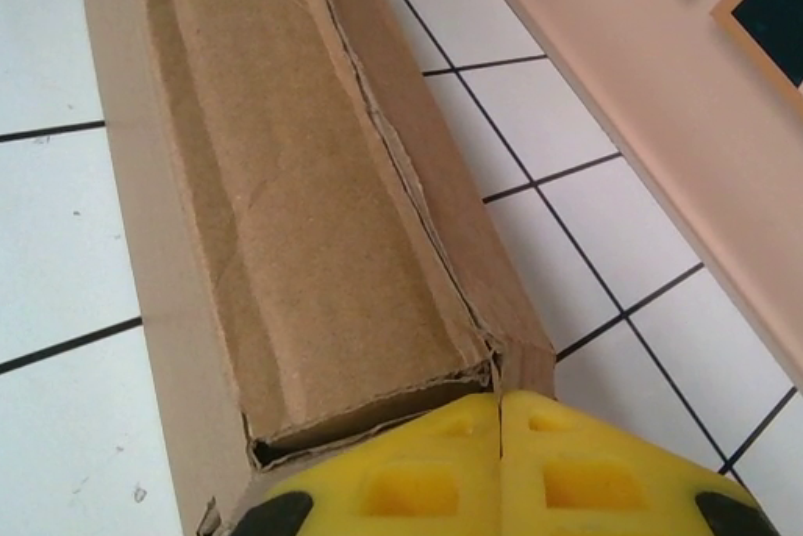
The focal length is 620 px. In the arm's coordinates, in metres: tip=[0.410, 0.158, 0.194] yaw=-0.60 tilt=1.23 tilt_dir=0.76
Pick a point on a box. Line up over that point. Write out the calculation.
Box: pixel (286, 130)
Spot straight below the gripper: below the picture
Offset right in the picture ≈ -0.040 m
Offset up in the picture ≈ 0.065 m
Picture right, in the arm's axes = (cos(yaw), sin(yaw)) = (cos(-0.60), sin(-0.60)) = (0.825, -0.565)
Picture up, in the arm's axes = (-sin(yaw), cos(yaw)) = (0.565, 0.825)
Move = offset right * picture right + offset up * picture up = -0.040 * (0.825, -0.565) + 0.065 * (0.565, 0.825) = (0.004, 0.076) m
Target = tip + move = (0.410, 0.158) + (0.004, 0.076) = (0.414, 0.234) m
Length of the move = sqrt(0.004^2 + 0.076^2) = 0.076 m
Lined up already (within 0.02 m)? 0.076 >= 0.02, so no
